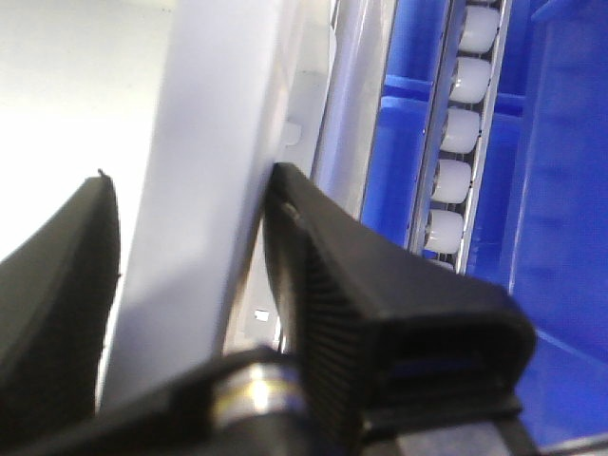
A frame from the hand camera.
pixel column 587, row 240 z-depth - 0.236 m
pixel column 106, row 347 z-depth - 0.089 m
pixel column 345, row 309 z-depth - 0.068 m
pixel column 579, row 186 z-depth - 0.246 m
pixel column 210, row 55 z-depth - 0.090 m
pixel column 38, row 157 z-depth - 0.272 m
